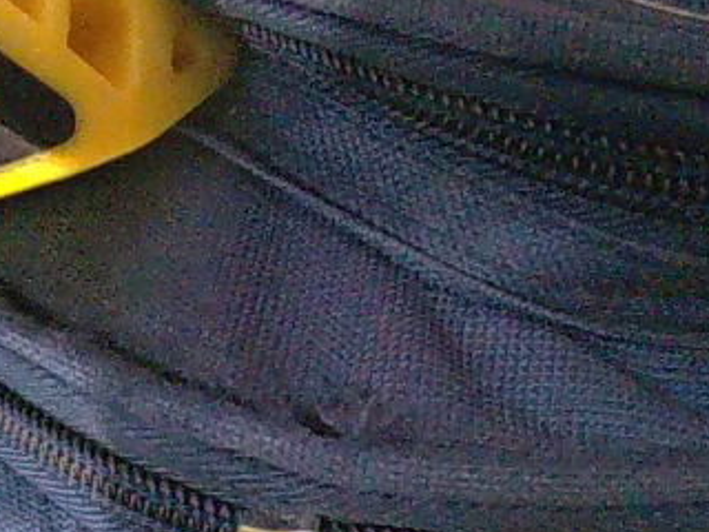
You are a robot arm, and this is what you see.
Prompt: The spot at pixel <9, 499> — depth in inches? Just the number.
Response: 3.8

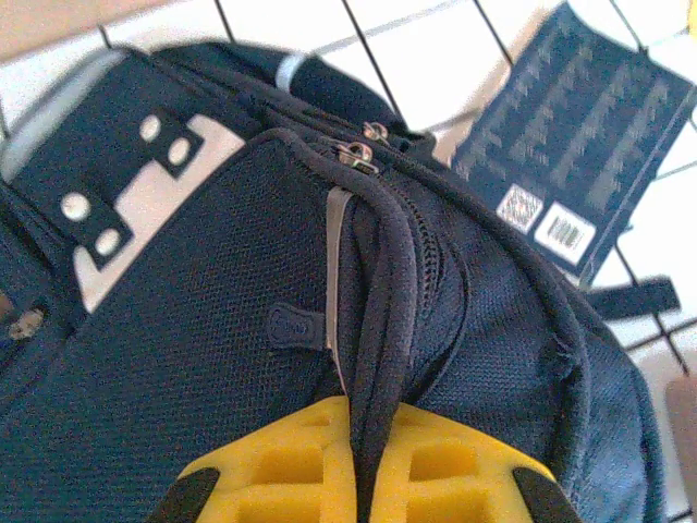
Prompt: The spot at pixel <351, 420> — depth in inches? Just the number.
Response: 3.0

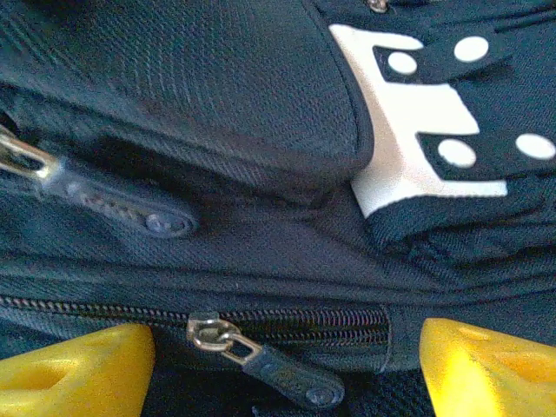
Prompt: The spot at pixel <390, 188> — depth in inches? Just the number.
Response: 4.5

